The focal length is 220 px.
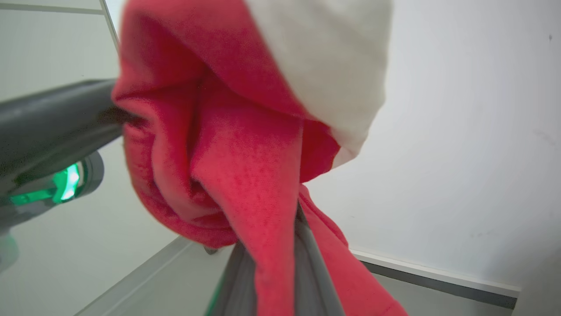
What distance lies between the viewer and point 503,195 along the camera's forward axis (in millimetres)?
412

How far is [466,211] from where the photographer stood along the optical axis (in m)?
0.46

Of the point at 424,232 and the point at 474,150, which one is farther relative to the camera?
the point at 424,232

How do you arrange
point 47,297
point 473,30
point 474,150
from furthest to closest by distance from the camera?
point 47,297
point 474,150
point 473,30

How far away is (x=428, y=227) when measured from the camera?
0.53m

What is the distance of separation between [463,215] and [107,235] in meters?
0.94

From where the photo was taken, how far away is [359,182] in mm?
579

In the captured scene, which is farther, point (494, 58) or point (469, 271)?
point (469, 271)

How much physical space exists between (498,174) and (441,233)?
0.19 m

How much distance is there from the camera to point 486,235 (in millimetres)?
461

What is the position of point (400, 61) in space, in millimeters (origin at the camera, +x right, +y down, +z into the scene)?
(244, -226, 414)

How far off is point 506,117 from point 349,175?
33.4cm

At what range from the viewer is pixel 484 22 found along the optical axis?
12.74 inches

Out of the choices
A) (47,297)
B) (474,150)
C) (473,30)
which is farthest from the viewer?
(47,297)

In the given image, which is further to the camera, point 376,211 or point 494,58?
point 376,211

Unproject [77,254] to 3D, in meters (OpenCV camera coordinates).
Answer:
(-0.543, 0.216, 0.549)

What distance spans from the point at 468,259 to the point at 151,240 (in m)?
0.93

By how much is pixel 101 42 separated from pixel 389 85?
741mm

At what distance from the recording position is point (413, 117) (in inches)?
17.52

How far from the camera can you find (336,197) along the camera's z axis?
64.1 cm

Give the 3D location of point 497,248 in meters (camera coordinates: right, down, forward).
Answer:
(0.508, 0.171, 0.459)

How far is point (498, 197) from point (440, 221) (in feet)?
0.42

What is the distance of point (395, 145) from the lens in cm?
48.9
